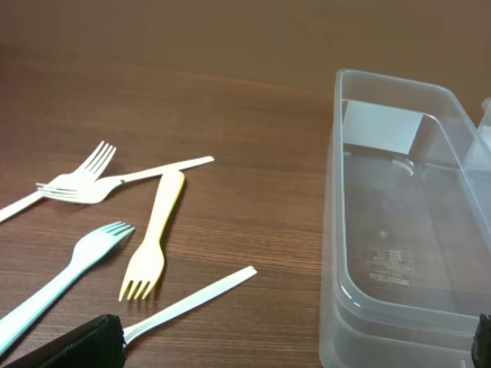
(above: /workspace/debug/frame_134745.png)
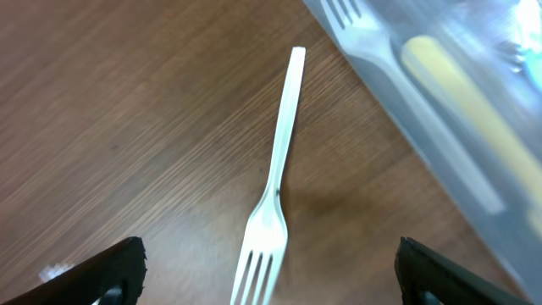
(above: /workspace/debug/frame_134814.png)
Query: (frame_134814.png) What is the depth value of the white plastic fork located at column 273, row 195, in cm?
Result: approximately 17.7 cm
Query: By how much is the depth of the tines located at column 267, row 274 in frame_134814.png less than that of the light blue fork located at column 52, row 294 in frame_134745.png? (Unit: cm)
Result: 8.3 cm
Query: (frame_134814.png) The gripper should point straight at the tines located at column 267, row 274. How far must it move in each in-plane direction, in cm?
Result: left: 0.2 cm / down: 7.1 cm
